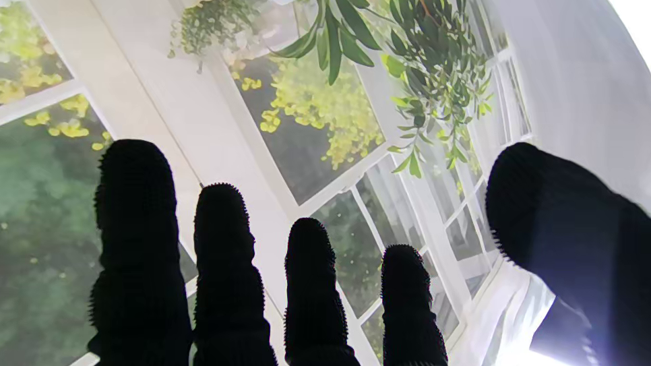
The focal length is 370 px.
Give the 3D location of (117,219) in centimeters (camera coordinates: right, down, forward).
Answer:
(-5.0, 0.9, 8.6)

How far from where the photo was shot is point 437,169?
0.611m

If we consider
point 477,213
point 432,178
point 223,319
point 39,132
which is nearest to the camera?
point 223,319

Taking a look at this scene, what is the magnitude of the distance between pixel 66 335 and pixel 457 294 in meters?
0.583

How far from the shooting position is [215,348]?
87 mm

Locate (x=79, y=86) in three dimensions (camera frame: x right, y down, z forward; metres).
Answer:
(-0.212, -0.083, 0.304)

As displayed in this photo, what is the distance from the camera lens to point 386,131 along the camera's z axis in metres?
0.541

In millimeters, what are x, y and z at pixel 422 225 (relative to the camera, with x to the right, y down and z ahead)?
(154, 68, 596)

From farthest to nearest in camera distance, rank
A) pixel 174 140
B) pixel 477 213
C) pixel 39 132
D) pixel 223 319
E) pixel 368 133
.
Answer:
pixel 477 213 → pixel 368 133 → pixel 174 140 → pixel 39 132 → pixel 223 319

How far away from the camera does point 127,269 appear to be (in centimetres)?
8.6

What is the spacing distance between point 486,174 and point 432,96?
0.202 metres

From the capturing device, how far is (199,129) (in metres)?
0.374

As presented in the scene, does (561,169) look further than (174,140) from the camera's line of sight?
No

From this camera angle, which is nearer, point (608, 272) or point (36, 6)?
point (608, 272)

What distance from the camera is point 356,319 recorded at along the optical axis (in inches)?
20.28

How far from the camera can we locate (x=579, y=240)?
0.217ft

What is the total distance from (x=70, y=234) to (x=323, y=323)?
11.46 inches

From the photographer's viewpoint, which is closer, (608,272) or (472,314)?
(608,272)

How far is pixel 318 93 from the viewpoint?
46.6 centimetres

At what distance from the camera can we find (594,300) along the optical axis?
62 mm

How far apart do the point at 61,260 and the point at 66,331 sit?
0.064 meters

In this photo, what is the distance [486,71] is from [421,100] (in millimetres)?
257

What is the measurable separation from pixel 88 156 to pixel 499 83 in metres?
0.774
